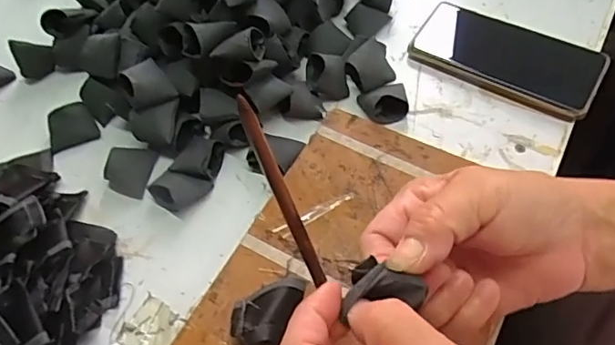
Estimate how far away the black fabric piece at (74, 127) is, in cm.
45.4
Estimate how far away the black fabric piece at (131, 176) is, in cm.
42.6
